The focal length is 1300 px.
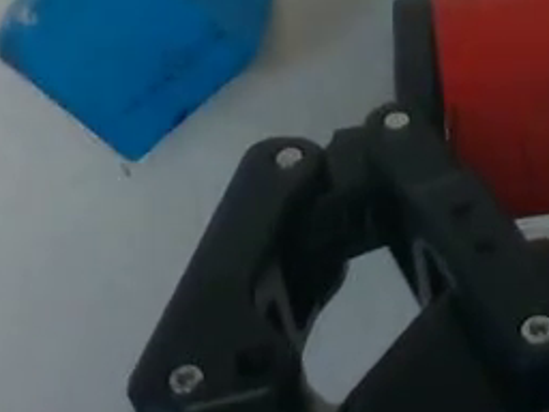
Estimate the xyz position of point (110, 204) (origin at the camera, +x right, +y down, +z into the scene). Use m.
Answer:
(-0.053, 0.000, 0.435)

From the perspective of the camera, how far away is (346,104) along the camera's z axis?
1.322 feet

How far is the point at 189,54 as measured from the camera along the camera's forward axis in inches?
13.48

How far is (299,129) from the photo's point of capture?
16.17 inches

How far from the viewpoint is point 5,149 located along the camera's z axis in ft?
1.398

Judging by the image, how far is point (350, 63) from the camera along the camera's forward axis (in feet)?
1.296

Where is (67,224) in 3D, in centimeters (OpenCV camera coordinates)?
(-6.8, 0.6, 44.1)

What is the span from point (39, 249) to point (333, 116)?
4.46 inches

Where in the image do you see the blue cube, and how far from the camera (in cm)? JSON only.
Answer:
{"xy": [134, 7], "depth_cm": 33.7}

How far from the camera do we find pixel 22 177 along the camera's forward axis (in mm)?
432

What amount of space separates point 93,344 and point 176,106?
14.5 centimetres

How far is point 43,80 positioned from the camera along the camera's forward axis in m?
0.351

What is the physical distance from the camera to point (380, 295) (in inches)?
17.51
